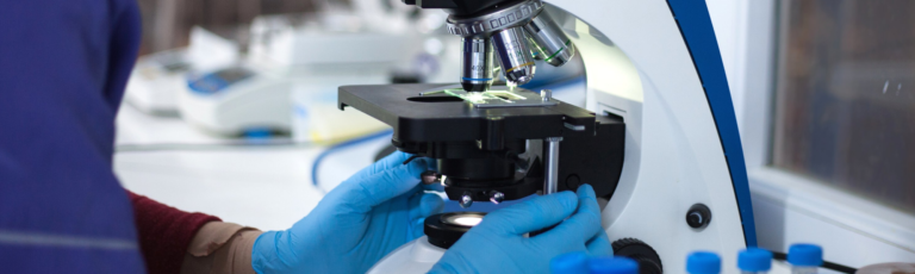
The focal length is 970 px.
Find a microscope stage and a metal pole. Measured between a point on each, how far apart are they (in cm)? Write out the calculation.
Microscope stage: pixel (460, 114), depth ≈ 64.0 cm
Metal pole: pixel (552, 166), depth ≈ 67.4 cm
Offset in the image plane ≈ 7.2 cm
Depth offset = 67.4 - 64.0 = 3.4 cm
Distance = √(offset in the image plane² + depth offset²) = √(7.2² + 3.4²) = 8.0 cm
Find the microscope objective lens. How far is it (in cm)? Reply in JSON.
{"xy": [514, 55], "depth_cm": 65.6}
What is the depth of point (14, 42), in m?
0.465
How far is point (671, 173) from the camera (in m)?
0.714
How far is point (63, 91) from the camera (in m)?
0.469
